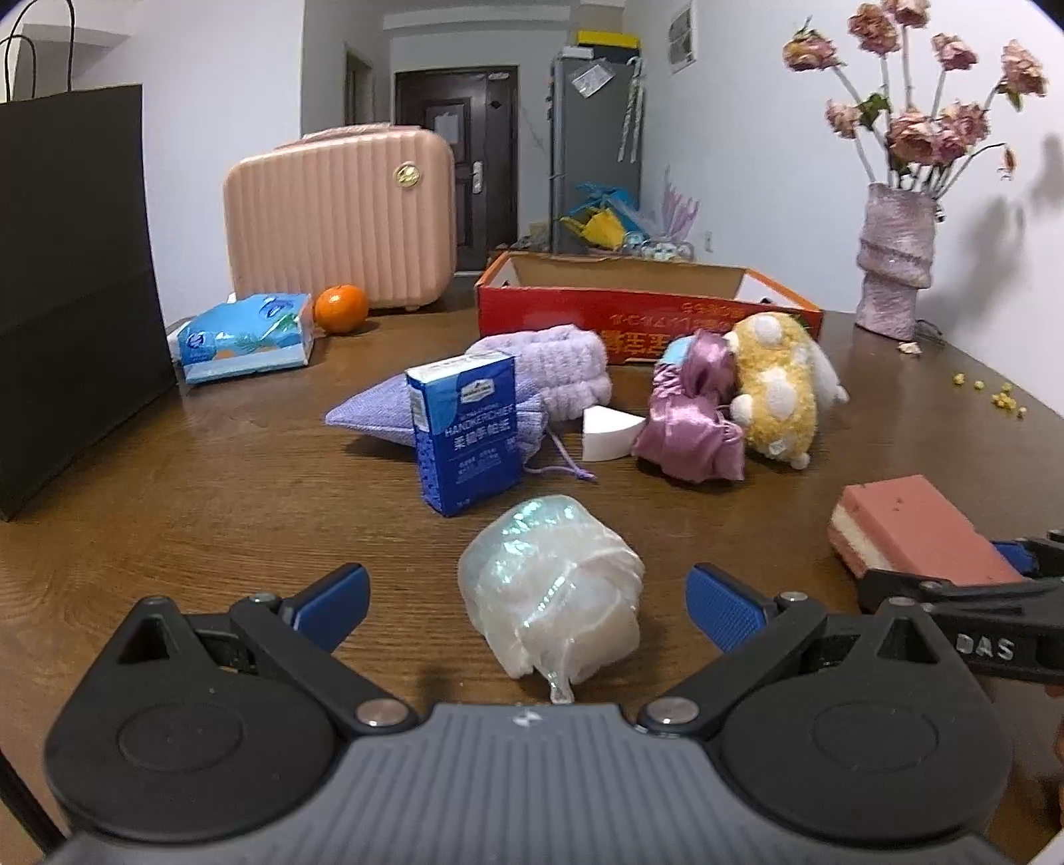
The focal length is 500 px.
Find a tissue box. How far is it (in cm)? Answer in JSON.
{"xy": [463, 400], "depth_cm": 23.4}
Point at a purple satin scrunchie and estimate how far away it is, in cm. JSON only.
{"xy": [689, 436], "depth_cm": 25.8}
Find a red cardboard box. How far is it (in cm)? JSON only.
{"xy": [637, 305], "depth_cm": 41.0}
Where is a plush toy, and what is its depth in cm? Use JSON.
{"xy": [789, 380], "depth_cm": 27.7}
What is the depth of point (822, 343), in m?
0.553
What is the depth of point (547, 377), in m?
0.315
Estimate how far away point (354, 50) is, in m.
2.616
